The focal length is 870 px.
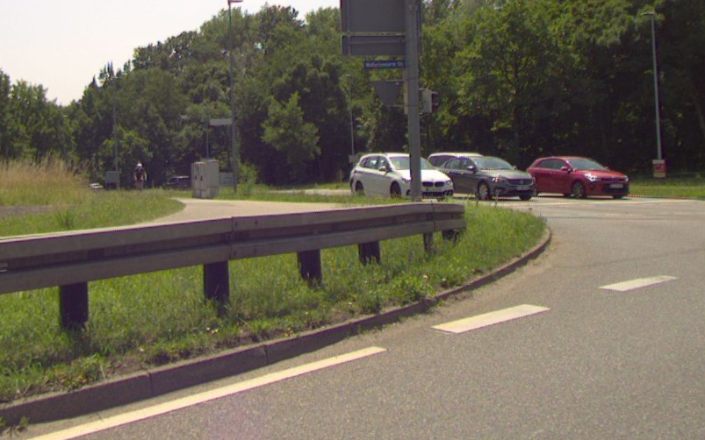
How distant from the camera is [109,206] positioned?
16907mm

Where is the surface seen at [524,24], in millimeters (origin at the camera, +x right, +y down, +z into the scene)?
(9779, -11028, 52860)

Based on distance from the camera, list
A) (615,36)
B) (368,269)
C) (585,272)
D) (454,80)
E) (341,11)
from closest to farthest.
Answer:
(368,269) → (585,272) → (341,11) → (615,36) → (454,80)

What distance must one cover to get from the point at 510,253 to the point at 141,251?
5584 millimetres

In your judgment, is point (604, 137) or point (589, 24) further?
point (604, 137)

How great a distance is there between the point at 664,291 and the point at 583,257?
2407 mm

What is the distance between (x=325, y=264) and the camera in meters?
8.40

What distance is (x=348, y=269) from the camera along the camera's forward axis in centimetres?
828

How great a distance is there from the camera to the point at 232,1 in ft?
121

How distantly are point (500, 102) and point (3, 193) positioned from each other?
3937 cm

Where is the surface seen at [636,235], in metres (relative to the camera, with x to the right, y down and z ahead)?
(4.29, 0.17, 14.73)

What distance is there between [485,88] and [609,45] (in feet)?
23.0

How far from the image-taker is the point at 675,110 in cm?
5450

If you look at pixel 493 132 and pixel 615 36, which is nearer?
pixel 615 36

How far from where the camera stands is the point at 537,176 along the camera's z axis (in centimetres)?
3368

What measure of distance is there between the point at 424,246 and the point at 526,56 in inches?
1819

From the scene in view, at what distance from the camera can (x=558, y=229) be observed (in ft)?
50.4

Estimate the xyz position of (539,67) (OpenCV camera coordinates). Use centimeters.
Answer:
(1033, -841, 5193)

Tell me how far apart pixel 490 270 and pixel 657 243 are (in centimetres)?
517

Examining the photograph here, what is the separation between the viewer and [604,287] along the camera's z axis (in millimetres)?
9098

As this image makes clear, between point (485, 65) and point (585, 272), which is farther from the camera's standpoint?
point (485, 65)

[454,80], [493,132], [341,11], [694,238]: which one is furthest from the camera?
[493,132]

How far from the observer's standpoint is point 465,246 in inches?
409
